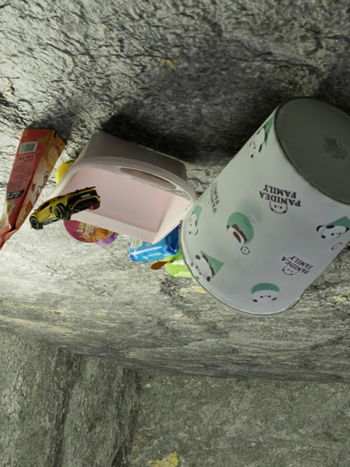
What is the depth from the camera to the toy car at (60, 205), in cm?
95.5
